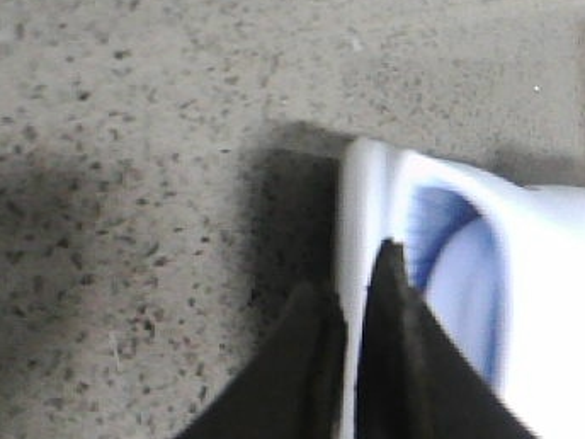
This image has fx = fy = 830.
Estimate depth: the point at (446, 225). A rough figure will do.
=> 22 centimeters
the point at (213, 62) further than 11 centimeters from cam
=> yep
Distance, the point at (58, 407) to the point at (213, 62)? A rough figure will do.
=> 8 centimeters
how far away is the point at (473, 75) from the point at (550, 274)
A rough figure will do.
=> 12 centimeters
